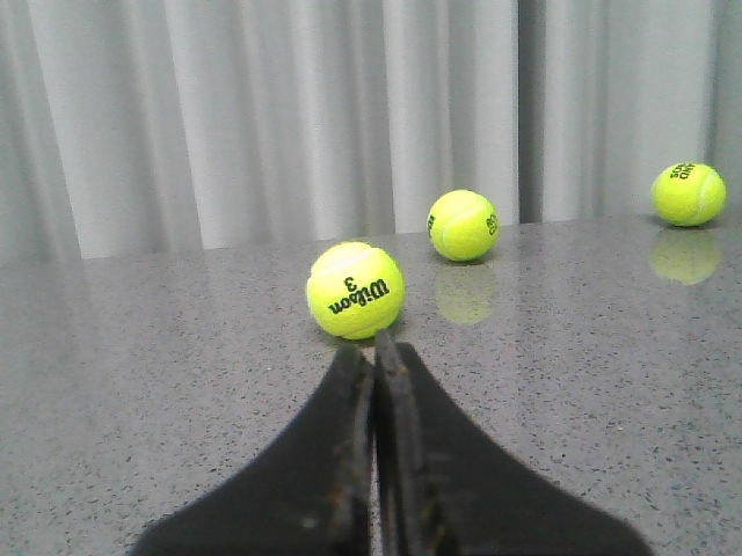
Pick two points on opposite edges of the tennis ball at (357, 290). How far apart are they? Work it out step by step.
Physical span ≈ 6.7 cm
Endpoints: (306, 290), (404, 290)
Span in pixels = 404 - 306 = 98 px
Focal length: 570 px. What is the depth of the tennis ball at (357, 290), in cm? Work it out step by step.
Distance = focal length · physical span / span in pixels = 570 · 6.7 / 98 = 39.0 cm
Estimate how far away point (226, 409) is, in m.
0.328
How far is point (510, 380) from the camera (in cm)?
33.1
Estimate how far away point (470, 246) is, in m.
0.525
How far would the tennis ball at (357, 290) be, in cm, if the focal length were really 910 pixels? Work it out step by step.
Distance = focal length · physical span / span in pixels = 910 · 6.7 / 98 = 62.2 cm
